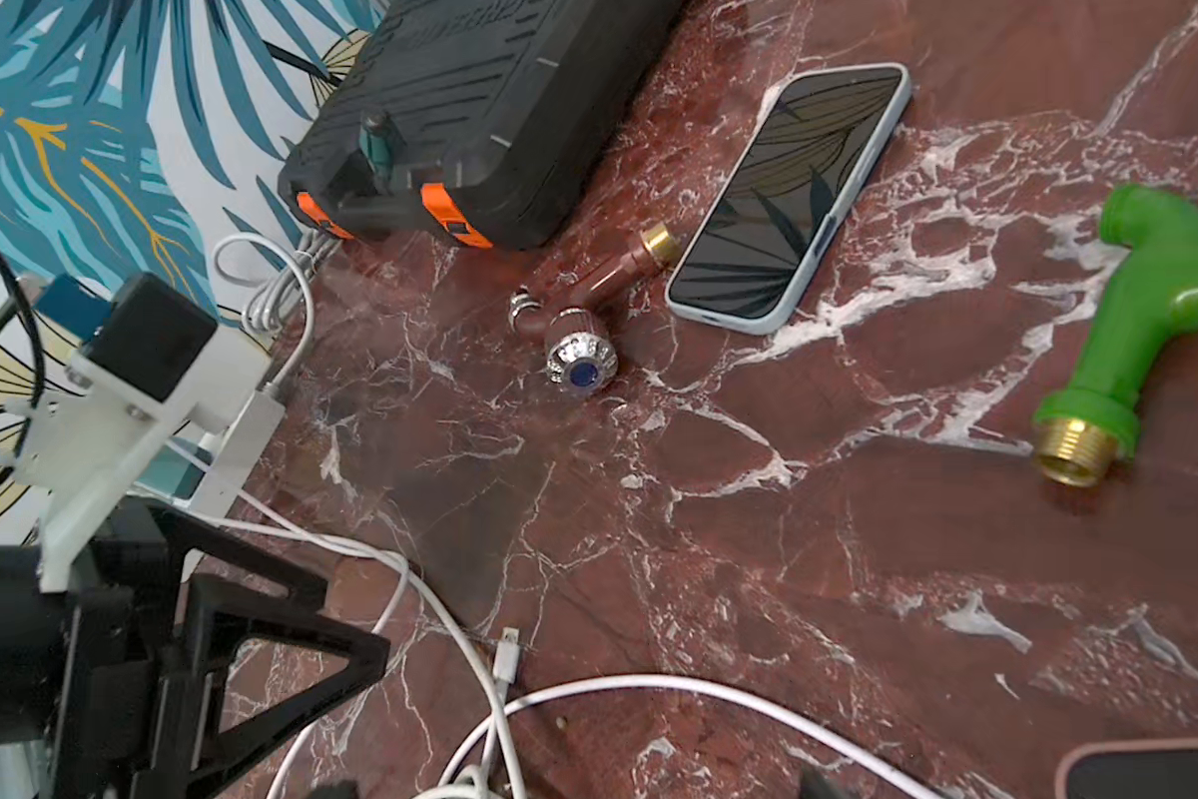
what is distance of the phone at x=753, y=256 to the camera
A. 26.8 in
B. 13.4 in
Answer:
B
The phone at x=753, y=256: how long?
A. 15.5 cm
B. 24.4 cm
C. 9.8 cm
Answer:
A
